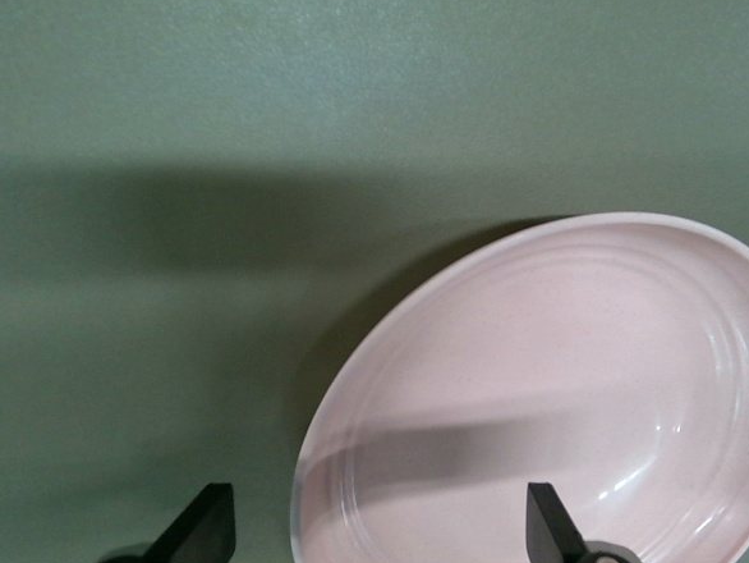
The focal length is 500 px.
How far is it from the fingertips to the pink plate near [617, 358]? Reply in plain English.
99 millimeters, roughly.
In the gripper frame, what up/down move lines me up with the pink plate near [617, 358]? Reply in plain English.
It's 41 millimeters up in the gripper's frame.
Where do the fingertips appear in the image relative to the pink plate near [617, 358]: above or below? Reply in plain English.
The fingertips appear below the pink plate near [617, 358] in the image.
